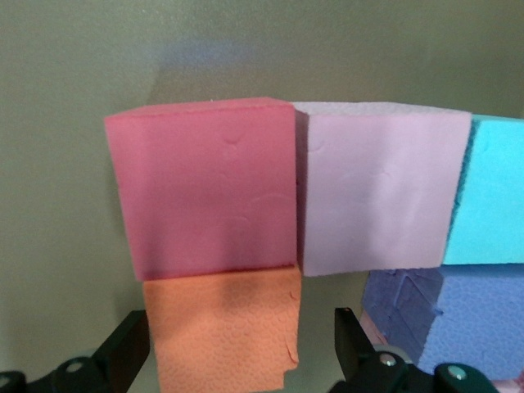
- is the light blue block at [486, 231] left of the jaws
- no
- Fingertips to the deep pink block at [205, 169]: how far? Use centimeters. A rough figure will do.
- about 9 centimeters
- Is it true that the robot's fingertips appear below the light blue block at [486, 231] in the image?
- yes
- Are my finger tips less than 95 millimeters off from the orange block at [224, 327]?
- yes
